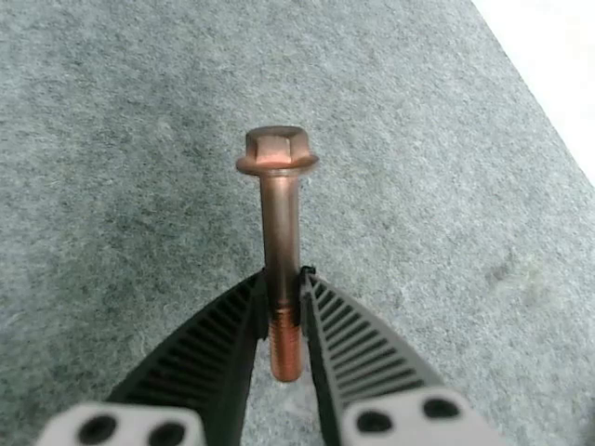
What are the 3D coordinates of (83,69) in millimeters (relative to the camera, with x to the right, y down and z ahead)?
(-110, -79, 216)

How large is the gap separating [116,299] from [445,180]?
0.787 feet

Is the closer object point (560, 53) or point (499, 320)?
point (499, 320)

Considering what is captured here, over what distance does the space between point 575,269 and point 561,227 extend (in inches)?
1.53

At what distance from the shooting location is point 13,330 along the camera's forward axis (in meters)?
0.157

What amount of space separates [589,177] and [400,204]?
26.6cm

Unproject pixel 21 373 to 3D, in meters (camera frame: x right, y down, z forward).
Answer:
(-0.100, 0.055, 0.152)

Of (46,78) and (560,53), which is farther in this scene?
(560,53)

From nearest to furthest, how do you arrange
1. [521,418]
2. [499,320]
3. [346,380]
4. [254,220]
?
[346,380] < [254,220] < [521,418] < [499,320]

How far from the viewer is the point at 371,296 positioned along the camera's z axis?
238 mm

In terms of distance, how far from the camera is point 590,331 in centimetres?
31.8

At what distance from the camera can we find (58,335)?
0.163 meters

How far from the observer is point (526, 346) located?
27.8 cm

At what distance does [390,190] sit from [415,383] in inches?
8.28

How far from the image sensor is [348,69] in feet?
1.039

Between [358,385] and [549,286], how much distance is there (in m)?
0.294

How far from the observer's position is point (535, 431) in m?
0.251

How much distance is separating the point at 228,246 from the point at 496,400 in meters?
0.182

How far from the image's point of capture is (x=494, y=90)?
40.9cm

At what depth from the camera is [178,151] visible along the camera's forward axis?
0.221 meters

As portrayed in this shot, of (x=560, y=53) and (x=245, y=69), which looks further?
(x=560, y=53)

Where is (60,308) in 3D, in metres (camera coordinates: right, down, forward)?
(-0.094, 0.034, 0.167)

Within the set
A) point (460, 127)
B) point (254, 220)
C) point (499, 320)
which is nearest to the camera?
point (254, 220)
